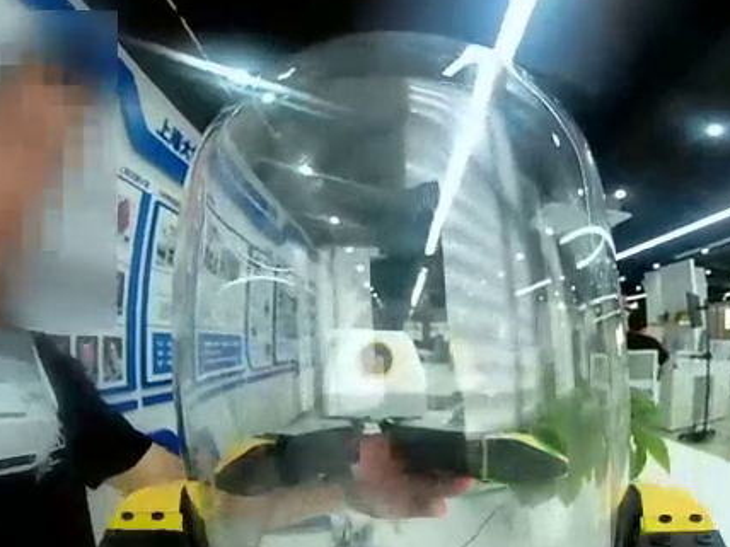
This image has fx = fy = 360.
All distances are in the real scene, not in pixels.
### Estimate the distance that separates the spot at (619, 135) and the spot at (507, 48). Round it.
roughly 5 feet

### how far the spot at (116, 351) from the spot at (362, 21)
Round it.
roughly 8 feet

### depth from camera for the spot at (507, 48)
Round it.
roughly 5 feet

